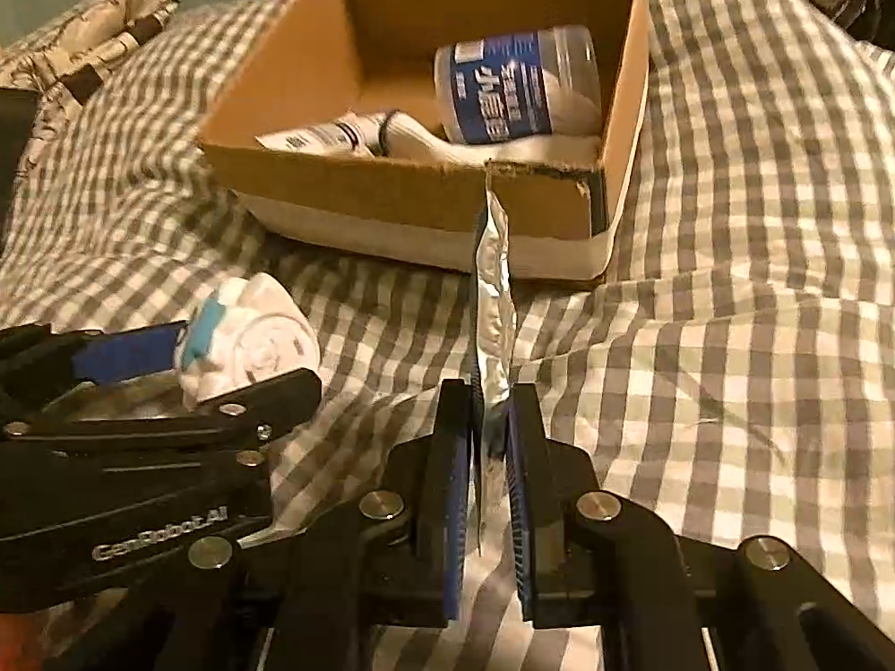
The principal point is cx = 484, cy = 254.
Estimate where the blue-labelled jar is relative to the camera in 3D, returning x, y, z in inches with axes x forward, y right, z down.
(11.2, 0.7, -3.5)
Determine the vector, in inches, from the camera's origin to the tube, with components along x forward, y right, z down.
(12.2, -3.7, -2.7)
